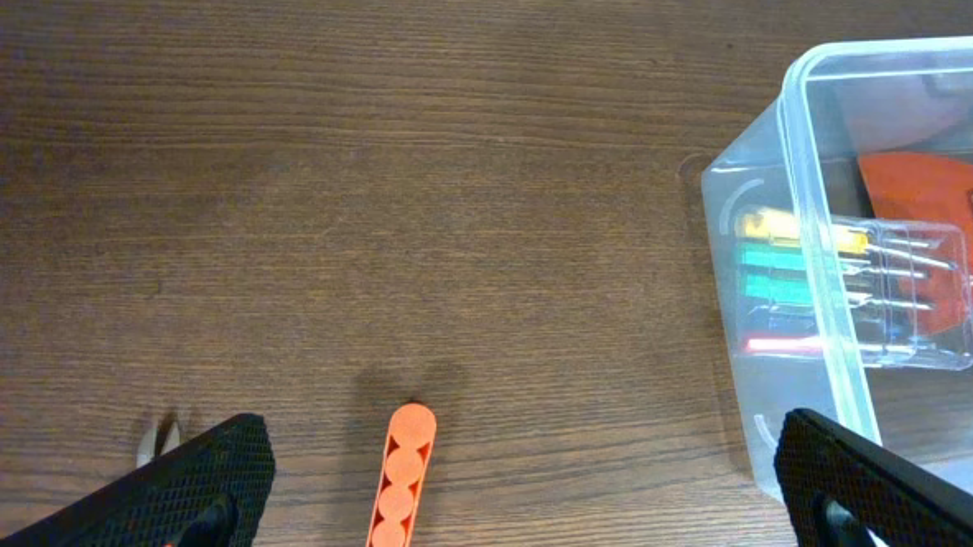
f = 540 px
[request] sideways offset the orange strip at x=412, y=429 vs gripper
[m] Digits only. Count right as positive.
[reply] -0.047
[request] What up/down adjustment of the end effector, in its own frame, centers it on the container at x=949, y=96, in m? Digits only. Count down as positive.
[reply] -0.032
[request] Is the container at x=949, y=96 leftward or rightward of the gripper?
[reply] right
[request] After a 0.1 m push forward along its pointing axis, is the end effector still shy of the container at x=949, y=96?
[reply] Yes.
